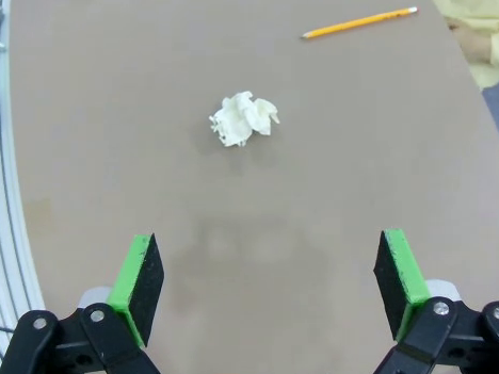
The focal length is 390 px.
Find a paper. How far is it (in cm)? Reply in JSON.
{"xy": [242, 115], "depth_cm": 41.0}
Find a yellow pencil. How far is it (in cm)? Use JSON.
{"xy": [386, 16], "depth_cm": 48.8}
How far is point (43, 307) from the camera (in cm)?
44.9
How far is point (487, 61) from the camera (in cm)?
67.2
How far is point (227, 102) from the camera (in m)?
0.419
